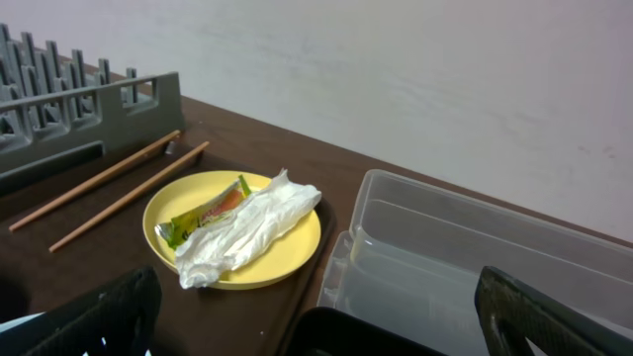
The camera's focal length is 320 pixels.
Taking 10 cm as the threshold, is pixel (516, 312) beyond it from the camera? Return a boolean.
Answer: false
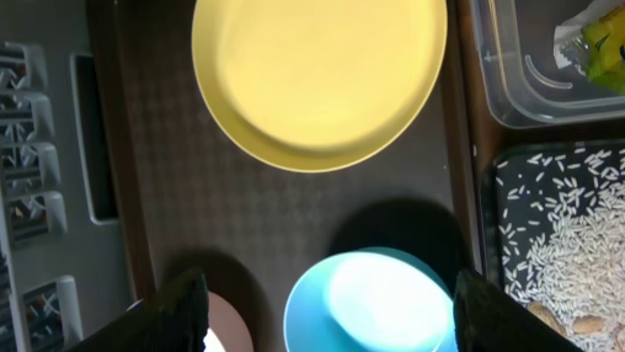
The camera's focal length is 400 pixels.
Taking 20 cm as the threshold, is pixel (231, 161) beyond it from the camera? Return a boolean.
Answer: true
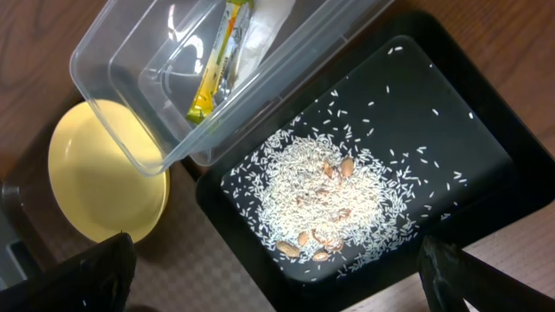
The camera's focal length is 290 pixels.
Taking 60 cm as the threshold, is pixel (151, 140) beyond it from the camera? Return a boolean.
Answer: false
